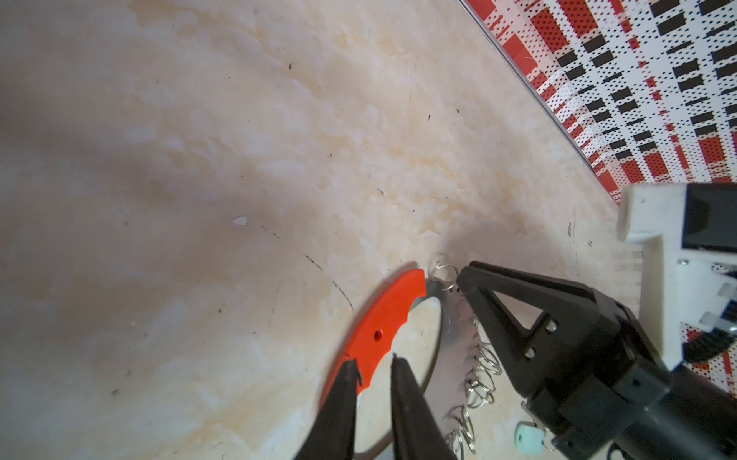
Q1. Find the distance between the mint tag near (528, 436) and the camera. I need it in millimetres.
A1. 259 millimetres

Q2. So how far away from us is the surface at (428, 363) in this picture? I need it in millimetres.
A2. 204 millimetres

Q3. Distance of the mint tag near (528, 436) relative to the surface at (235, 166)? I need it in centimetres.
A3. 34.5 centimetres

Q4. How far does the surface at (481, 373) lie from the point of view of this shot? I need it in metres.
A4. 0.236 metres

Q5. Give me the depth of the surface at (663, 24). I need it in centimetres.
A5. 33.0 centimetres

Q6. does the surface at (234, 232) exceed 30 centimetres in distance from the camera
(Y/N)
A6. N

